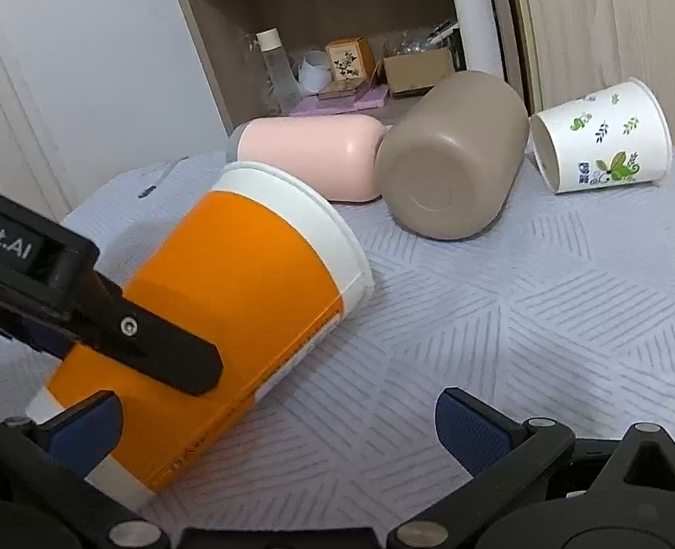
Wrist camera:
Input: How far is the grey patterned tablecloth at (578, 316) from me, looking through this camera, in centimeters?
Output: 20.8 cm or so.
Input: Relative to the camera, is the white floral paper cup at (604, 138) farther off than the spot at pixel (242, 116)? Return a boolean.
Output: false
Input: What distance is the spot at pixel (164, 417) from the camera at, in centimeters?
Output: It's roughly 15.4 cm from the lens.
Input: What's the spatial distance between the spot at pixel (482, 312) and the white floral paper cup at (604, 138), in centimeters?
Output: They're about 14.1 cm apart.
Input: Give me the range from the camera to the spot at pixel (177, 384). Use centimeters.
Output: I'd estimate 14.7 cm.
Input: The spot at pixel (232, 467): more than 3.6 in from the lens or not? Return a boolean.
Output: true
